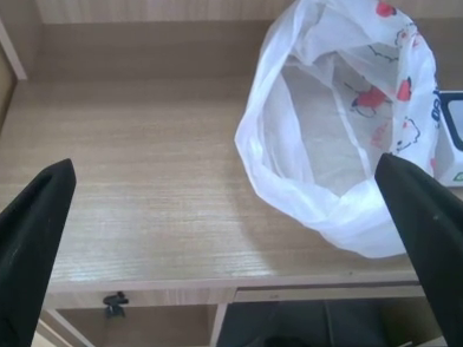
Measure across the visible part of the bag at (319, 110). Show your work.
True size ≈ 21.4 cm
Edges: (252, 88), (433, 148)
Size in pixels = √((433 − 252)² + (148 − 88)²) = 191 px
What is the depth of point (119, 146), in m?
0.527
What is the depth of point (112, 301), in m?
0.469
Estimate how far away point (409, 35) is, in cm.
48.7
